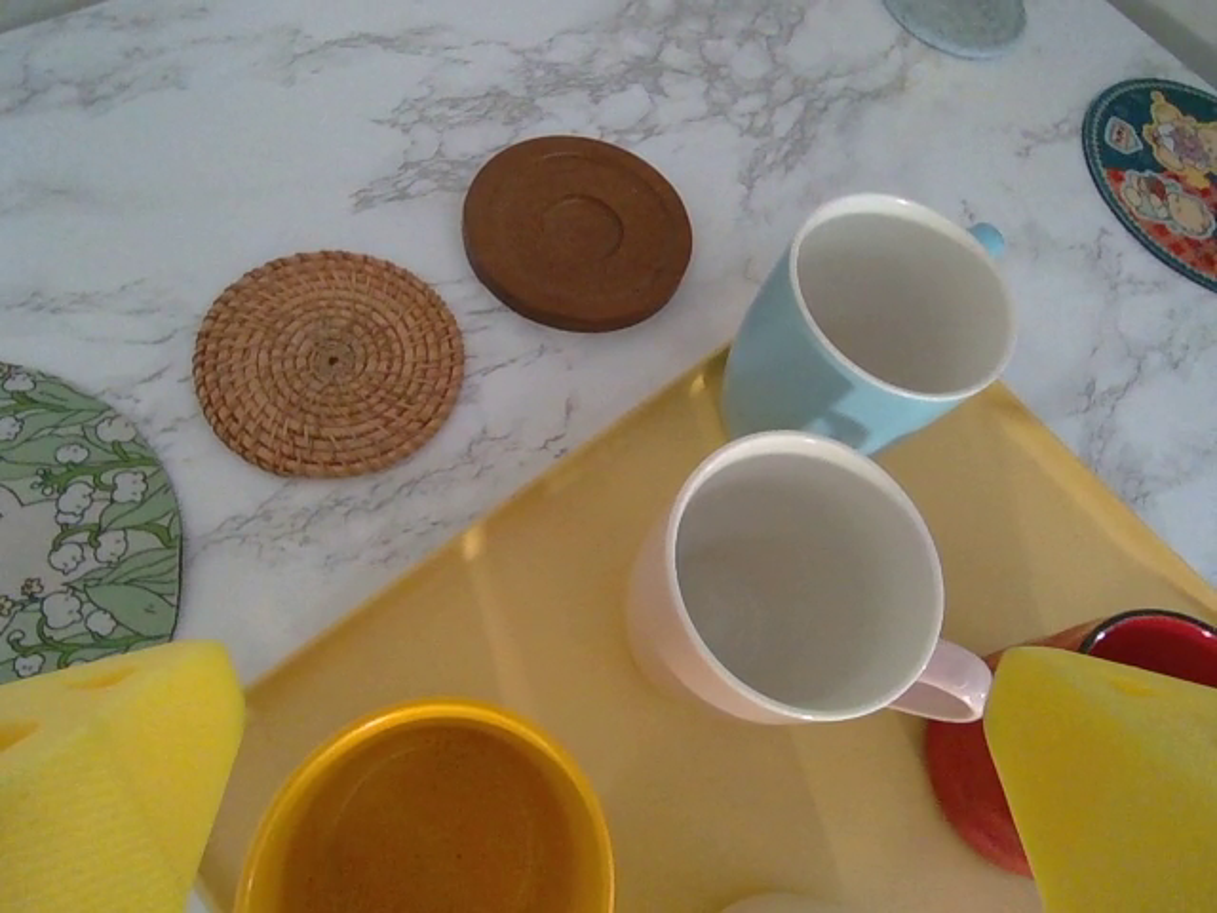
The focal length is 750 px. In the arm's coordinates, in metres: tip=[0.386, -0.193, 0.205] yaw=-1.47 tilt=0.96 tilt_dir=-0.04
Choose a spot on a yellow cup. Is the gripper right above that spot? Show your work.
Yellow cup: pixel (440, 824)
Spot straight below the gripper: (537, 735)
Gap right in the image ≈ -0.021 m
Gap up in the image ≈ -0.023 m
Image right, in the arm's axes = (cos(yaw), sin(yaw)) = (cos(-1.47), sin(-1.47)) = (0.101, -0.995)
Image up, in the arm's axes = (-sin(yaw), cos(yaw)) = (0.995, 0.101)
Move = gap right × image right + gap up × image up = -0.021 × (0.101, -0.995) + (-0.023) × (0.995, 0.101) = (-0.025, 0.019) m
Target = tip + move = (0.386, -0.193) + (-0.025, 0.019) = (0.361, -0.174) m
Length of the move = √((-0.025)² + 0.019²) = 0.031 m
Lined up (within 0.02 m)? 0.031 ≥ 0.02, so no
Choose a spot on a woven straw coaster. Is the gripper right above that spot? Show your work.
Woven straw coaster: pixel (328, 364)
Spot straight below the gripper: (537, 735)
Gap right in the image ≈ -0.085 m
Gap up in the image ≈ 0.146 m
Image right, in the arm's axes = (cos(yaw), sin(yaw)) = (cos(-1.47), sin(-1.47)) = (0.101, -0.995)
Image up, in the arm's axes = (-sin(yaw), cos(yaw)) = (0.995, 0.101)
Move = gap right × image right + gap up × image up = -0.085 × (0.101, -0.995) + 0.146 × (0.995, 0.101) = (0.137, 0.099) m
Target = tip + move = (0.386, -0.193) + (0.137, 0.099) = (0.523, -0.094) m
Length of the move = √(0.137² + 0.099²) = 0.169 m
Lined up (within 0.02 m)? 0.169 ≥ 0.02, so no
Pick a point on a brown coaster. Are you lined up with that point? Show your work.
Brown coaster: pixel (575, 229)
Spot straight below the gripper: (537, 735)
Gap right in the image ≈ 0.014 m
Gap up in the image ≈ 0.233 m
Image right, in the arm's axes = (cos(yaw), sin(yaw)) = (cos(-1.47), sin(-1.47)) = (0.101, -0.995)
Image up, in the arm's axes = (-sin(yaw), cos(yaw)) = (0.995, 0.101)
Move = gap right × image right + gap up × image up = 0.014 × (0.101, -0.995) + 0.233 × (0.995, 0.101) = (0.233, 0.010) m
Target = tip + move = (0.386, -0.193) + (0.233, 0.010) = (0.619, -0.183) m
Length of the move = √(0.233² + 0.010²) = 0.233 m
Lined up (within 0.02 m)? 0.233 ≥ 0.02, so no
